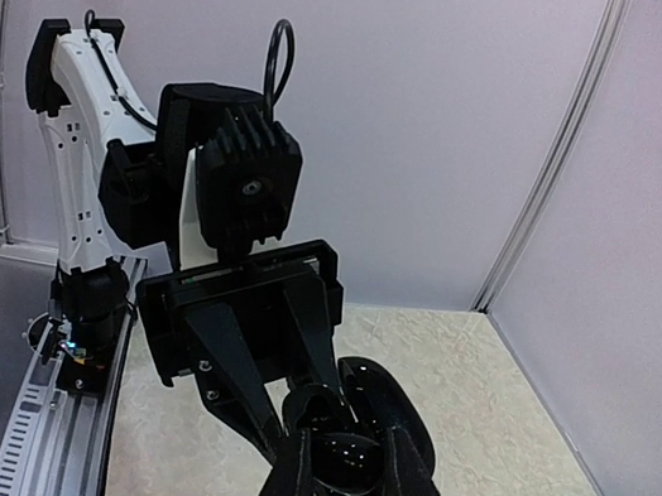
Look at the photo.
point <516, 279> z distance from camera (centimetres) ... 86.4
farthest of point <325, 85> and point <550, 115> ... point <550, 115>
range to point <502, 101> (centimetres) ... 69.3
